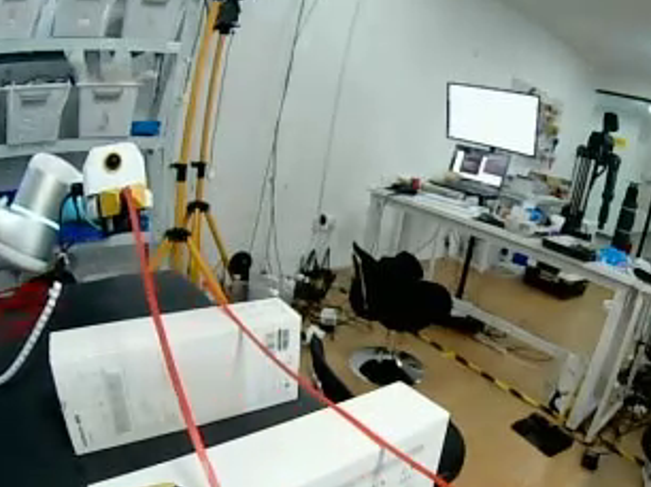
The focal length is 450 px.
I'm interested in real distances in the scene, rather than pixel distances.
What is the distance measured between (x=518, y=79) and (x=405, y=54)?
162.7cm

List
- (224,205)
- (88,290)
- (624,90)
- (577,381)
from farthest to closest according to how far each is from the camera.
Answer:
1. (624,90)
2. (224,205)
3. (577,381)
4. (88,290)

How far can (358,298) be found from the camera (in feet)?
6.790

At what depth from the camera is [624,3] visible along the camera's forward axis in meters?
2.692

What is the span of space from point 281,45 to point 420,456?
2.696 metres

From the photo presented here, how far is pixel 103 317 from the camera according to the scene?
0.676m

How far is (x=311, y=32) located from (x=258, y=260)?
151.2cm

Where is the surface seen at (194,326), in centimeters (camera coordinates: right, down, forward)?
(-13.9, 8.1, 44.9)

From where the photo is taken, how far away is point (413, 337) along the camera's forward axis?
2.473 meters

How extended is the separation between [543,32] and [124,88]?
4.295m

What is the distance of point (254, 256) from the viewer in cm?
292.6

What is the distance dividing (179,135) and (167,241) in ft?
1.543

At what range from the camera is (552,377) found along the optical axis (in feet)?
6.823

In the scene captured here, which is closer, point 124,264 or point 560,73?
point 124,264

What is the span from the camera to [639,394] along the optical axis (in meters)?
1.818

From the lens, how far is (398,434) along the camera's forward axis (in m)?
0.309

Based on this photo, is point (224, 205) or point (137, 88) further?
point (224, 205)

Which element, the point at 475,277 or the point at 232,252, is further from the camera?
the point at 475,277

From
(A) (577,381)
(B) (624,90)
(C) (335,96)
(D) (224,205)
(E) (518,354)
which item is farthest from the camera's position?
(B) (624,90)

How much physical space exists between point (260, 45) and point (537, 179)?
3347 millimetres

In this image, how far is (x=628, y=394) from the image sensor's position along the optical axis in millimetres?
1795

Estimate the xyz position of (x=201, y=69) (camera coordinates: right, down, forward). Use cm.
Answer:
(-57.1, -75.2, 180.2)

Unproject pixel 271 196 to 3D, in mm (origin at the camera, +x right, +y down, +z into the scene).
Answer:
(-356, -302, 2881)
